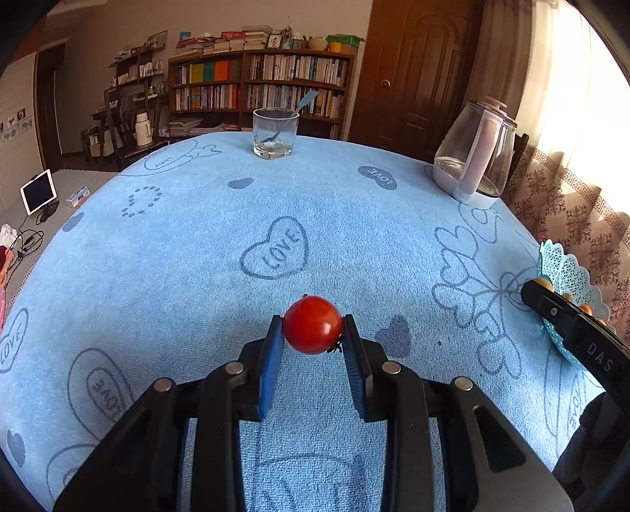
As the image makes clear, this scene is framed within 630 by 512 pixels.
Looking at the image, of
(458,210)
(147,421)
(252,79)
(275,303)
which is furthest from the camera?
(252,79)

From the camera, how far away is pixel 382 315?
0.182m

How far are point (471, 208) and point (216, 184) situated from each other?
15.95 inches

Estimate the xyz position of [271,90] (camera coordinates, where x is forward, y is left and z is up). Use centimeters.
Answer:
(152.1, 32.2, 130.7)

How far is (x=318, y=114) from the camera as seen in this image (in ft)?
5.209

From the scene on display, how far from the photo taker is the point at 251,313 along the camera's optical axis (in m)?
0.167

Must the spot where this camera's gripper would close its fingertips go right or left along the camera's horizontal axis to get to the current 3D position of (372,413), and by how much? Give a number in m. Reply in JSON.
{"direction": "right", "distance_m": 0.019}

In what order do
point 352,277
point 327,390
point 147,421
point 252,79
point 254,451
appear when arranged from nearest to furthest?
1. point 147,421
2. point 254,451
3. point 327,390
4. point 352,277
5. point 252,79

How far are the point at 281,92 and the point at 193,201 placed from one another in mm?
1757

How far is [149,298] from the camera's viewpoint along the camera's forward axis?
15.8cm

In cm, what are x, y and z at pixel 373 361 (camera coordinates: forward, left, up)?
(8.1, -2.2, -3.7)

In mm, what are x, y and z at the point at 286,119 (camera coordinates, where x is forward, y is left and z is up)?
(323, 39, 214)

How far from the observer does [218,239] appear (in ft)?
0.702

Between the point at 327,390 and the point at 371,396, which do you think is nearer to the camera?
the point at 371,396

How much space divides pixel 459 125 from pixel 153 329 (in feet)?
1.698

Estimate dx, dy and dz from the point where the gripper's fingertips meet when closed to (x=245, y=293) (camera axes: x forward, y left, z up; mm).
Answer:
(49, 51, 9)

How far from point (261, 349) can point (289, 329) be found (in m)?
0.022

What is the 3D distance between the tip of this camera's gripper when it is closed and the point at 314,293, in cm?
6.0

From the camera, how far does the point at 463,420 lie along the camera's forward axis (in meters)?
0.047

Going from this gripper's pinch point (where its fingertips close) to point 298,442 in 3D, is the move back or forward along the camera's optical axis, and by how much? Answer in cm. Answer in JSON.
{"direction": "back", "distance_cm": 2.2}

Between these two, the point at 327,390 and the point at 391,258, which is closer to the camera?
the point at 327,390

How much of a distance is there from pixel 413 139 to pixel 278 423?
2076 millimetres

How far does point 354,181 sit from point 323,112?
1576 mm

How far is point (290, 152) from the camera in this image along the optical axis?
388 mm

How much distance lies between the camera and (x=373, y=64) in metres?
1.356

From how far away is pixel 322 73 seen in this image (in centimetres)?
136.7
